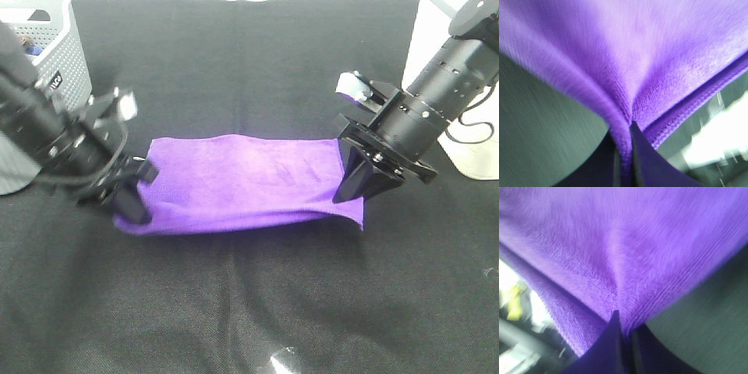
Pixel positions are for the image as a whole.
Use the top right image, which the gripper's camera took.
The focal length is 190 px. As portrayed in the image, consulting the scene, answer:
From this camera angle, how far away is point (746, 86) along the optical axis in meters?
0.298

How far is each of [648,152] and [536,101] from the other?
0.129 m

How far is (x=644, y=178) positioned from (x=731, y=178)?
34.3cm

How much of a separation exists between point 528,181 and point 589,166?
0.151 metres

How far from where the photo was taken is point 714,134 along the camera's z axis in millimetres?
287

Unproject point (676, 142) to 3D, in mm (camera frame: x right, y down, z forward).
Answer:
(71, 77, 258)

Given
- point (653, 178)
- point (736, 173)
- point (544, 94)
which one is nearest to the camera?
point (653, 178)

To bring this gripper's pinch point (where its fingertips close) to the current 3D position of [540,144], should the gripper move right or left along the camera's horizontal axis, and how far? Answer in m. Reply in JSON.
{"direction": "left", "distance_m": 0.078}

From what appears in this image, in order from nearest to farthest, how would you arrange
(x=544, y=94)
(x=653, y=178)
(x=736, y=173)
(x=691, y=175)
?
(x=653, y=178) → (x=544, y=94) → (x=691, y=175) → (x=736, y=173)

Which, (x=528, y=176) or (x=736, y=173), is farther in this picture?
(x=736, y=173)

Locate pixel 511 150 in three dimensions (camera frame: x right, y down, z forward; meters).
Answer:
(-0.100, 0.059, 0.174)

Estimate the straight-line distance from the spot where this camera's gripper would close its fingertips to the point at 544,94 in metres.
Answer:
0.094

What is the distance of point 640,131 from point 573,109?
10.6cm

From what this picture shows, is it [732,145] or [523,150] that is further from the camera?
[732,145]

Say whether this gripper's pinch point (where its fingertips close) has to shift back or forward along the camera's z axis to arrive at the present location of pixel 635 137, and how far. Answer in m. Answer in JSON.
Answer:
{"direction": "back", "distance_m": 0.027}

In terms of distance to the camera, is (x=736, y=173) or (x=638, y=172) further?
(x=736, y=173)

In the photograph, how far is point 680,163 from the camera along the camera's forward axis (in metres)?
0.267

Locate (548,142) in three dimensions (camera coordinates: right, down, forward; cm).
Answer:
(-7.1, 5.5, 18.6)

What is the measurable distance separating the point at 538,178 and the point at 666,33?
187 millimetres

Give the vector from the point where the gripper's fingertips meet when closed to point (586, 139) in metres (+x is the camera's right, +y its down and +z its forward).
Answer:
(-0.038, 0.026, 0.082)

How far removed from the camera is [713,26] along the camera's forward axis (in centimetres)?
20.0

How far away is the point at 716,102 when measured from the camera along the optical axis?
0.276 meters

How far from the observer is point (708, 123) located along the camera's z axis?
0.910 ft

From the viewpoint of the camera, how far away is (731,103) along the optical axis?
291 millimetres

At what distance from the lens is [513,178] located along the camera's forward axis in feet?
0.586

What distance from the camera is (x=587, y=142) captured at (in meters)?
0.204
